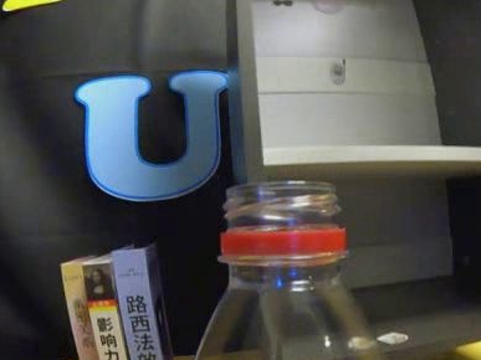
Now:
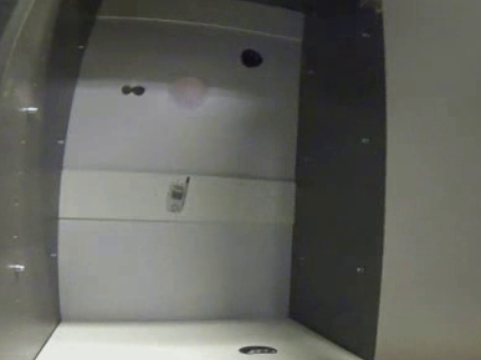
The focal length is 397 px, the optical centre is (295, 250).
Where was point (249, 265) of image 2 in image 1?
[407, 128]
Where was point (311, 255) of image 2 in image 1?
[461, 108]
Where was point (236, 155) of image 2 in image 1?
[376, 45]
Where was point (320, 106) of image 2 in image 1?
[438, 2]
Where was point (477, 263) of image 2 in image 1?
out of view
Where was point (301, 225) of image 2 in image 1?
[444, 92]
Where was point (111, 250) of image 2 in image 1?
[288, 118]
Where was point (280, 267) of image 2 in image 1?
[432, 131]
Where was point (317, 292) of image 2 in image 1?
[474, 132]
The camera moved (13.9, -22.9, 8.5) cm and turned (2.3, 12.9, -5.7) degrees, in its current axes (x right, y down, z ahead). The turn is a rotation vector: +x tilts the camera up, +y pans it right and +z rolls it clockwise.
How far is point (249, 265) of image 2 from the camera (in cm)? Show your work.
Match in image 1: (407, 128)
Lens distortion: too large to triangulate
Depth ~ 60.8 cm
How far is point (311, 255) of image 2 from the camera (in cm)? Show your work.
Match in image 1: (461, 108)
Lens distortion: too large to triangulate
Depth ~ 55.4 cm
